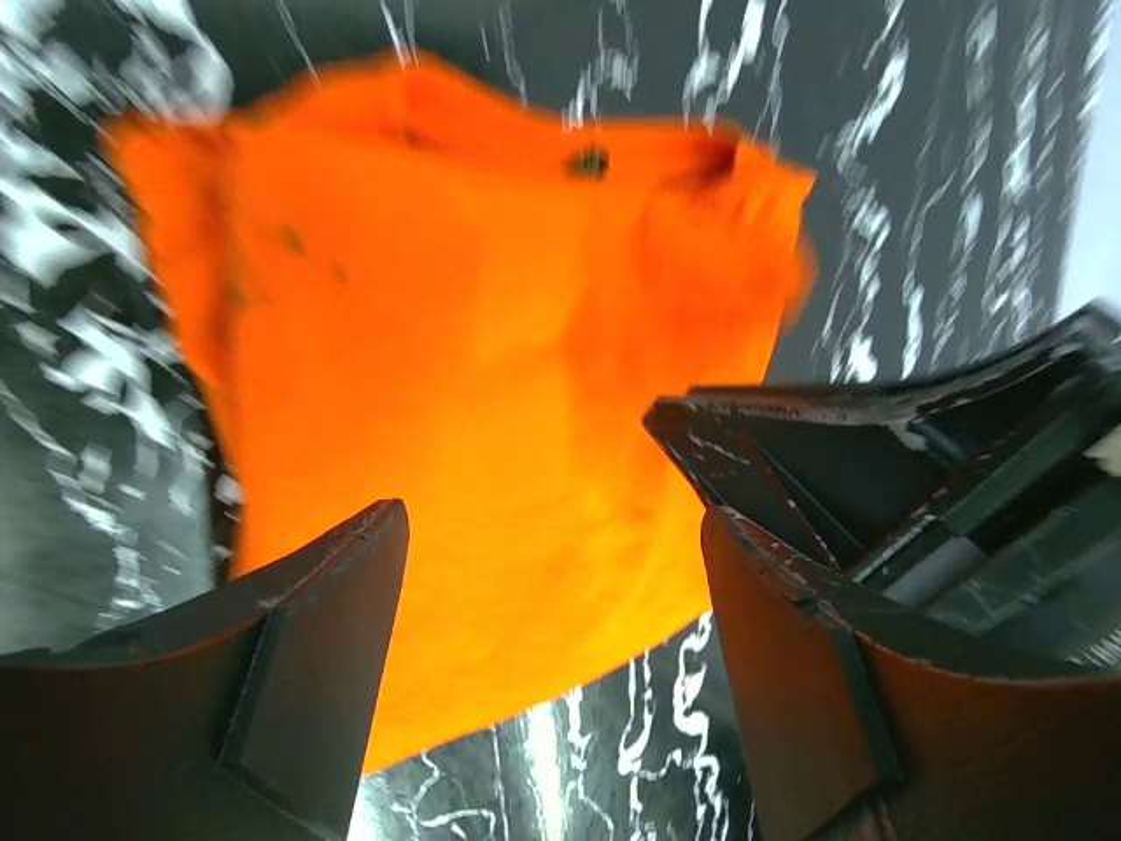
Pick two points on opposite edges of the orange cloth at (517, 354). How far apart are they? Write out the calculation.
Actual span ≈ 23.1 cm
Edges: (427, 57), (612, 667)
Apparent span = sqrt((612 - 427)^2 + (667 - 57)^2) = 637 px
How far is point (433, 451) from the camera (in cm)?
21.6
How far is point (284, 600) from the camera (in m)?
0.088
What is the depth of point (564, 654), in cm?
26.9
